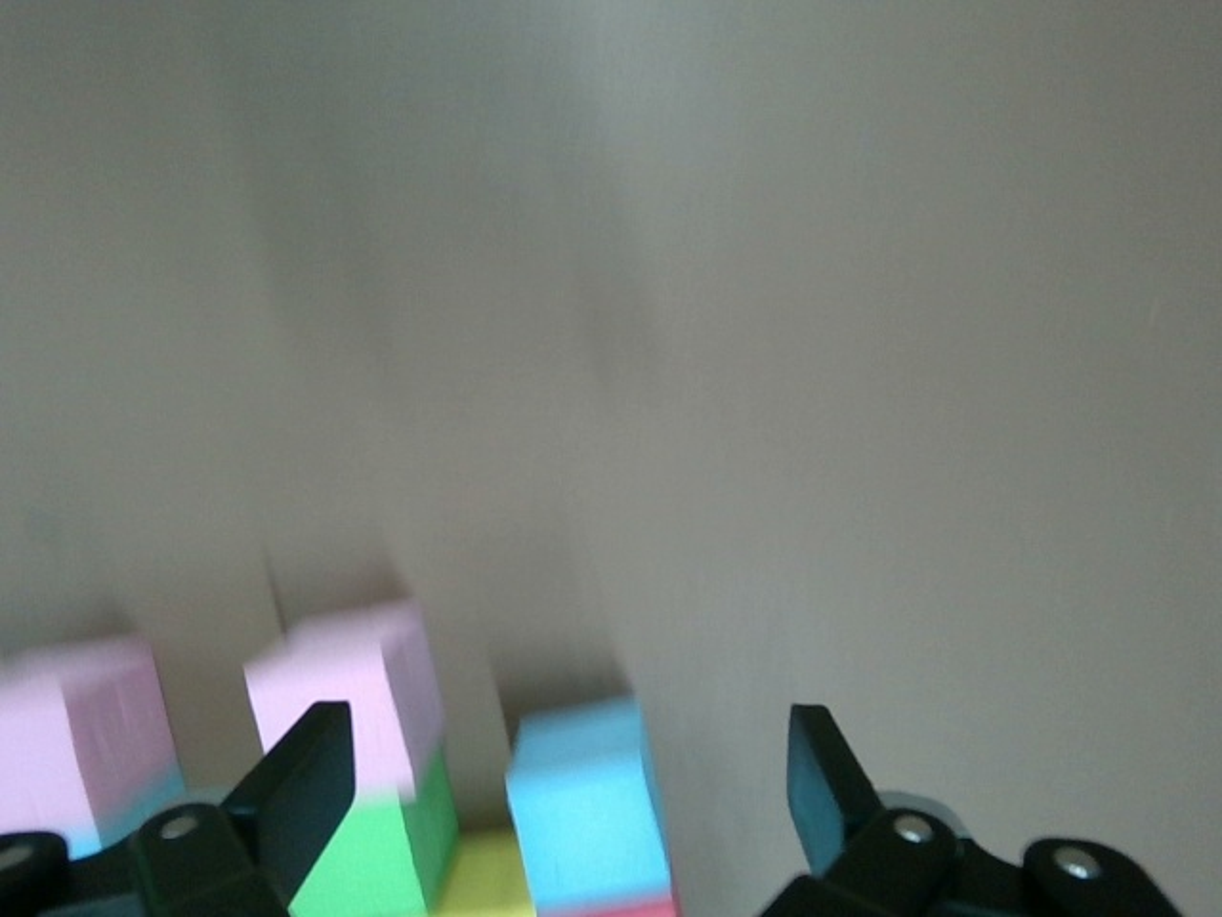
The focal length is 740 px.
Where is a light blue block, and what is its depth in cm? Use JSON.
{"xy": [583, 788], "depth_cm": 28.3}
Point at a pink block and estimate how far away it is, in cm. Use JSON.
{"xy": [86, 744], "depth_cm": 31.5}
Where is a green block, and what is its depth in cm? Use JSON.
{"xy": [384, 864], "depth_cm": 31.3}
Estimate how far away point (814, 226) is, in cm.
34.0
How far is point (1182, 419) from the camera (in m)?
0.349
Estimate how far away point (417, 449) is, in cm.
35.2
